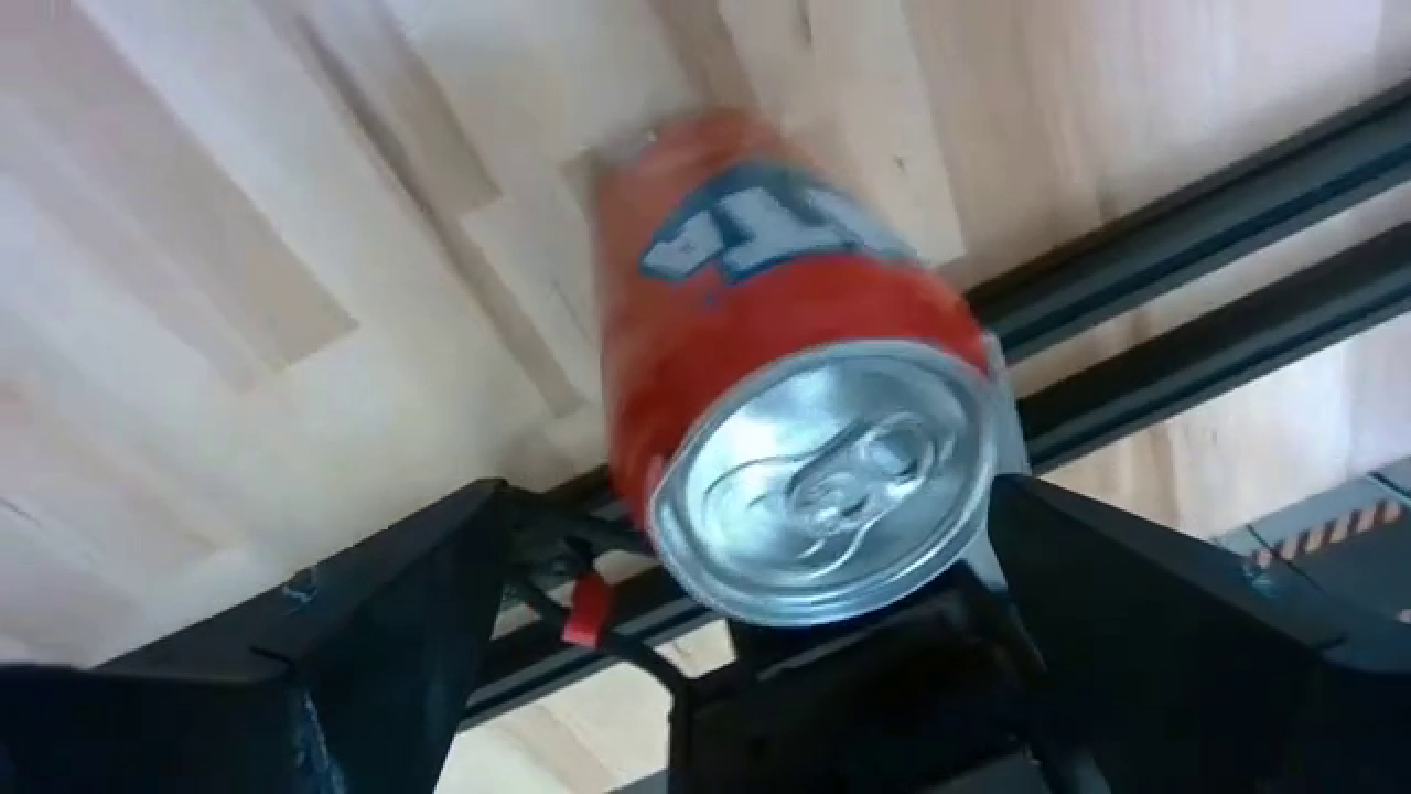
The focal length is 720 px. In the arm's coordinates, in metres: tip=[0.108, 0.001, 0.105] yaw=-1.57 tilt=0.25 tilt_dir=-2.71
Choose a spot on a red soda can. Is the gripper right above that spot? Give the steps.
Red soda can: pixel (801, 395)
Going straight down, the gripper lands at: (692, 229)
Gap right in the picture ~ 0.003 m
Gap up in the picture ~ 0.020 m (as if seen from straight overhead; perspective puts the point's pixel below the landing spot)
Picture right, in the arm's axes = (cos(yaw), sin(yaw)) = (cos(-1.57), sin(-1.57)) = (0.001, -1.000)
Picture up, in the arm's axes = (-sin(yaw), cos(yaw)) = (1.000, 0.001)
Move = gap right * picture right + gap up * picture up = 0.003 * (0.001, -1.000) + 0.020 * (1.000, 0.001) = (0.020, -0.003) m
New position = tip + move = (0.108, 0.001) + (0.020, -0.003) = (0.128, -0.002) m
Distance to move = sqrt(0.020**2 + (-0.003)**2) = 0.02022 m
Lined up (within 0.02 m)? 0.02022 >= 0.02, so no
